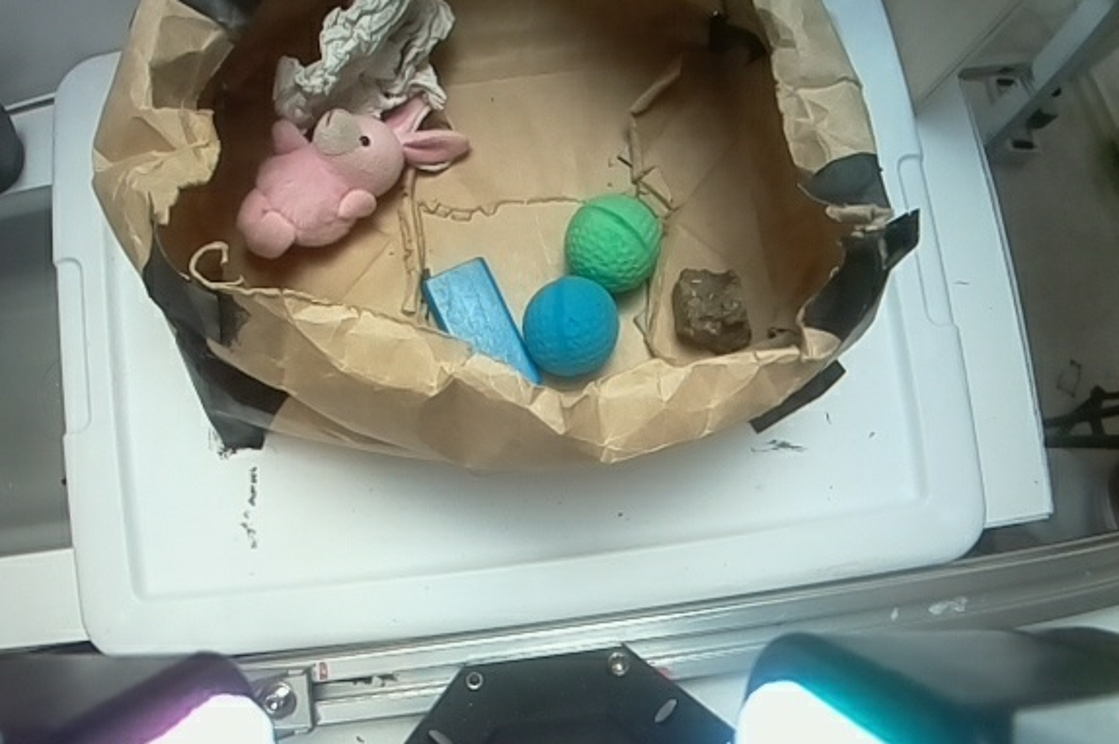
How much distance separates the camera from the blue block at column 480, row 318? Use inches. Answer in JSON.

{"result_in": 11.1}

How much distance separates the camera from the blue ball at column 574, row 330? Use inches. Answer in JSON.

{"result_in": 10.6}

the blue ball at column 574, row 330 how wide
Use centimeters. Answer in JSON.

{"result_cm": 4.1}

